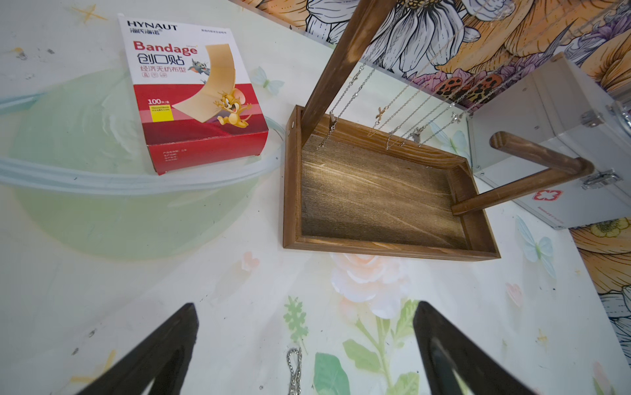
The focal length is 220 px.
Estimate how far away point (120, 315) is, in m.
0.163
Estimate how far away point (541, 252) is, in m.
0.421
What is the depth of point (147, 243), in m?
0.185
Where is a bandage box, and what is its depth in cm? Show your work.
Location: (191, 92)
Edges: (181, 23), (212, 162)
Span in pixels = √((212 − 181)² + (162 − 23)²) = 142 px
Actual span ≈ 13.6 cm
Distance from the camera = focal length × actual span / span in pixels = 220 × 13.6 / 142 = 21.1 cm
